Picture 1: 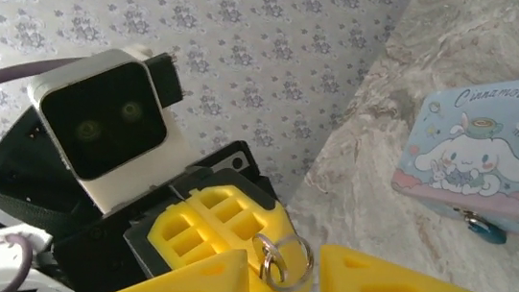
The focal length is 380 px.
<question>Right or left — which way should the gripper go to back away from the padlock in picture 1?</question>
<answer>Left.</answer>
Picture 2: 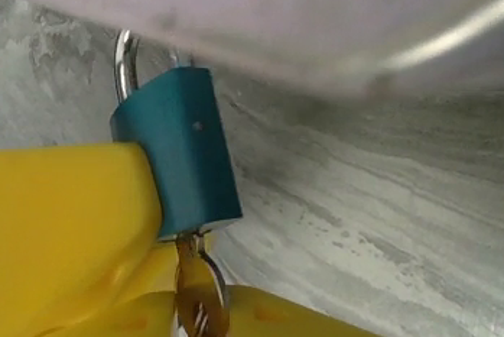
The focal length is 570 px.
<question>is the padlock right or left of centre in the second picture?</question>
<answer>Left.</answer>
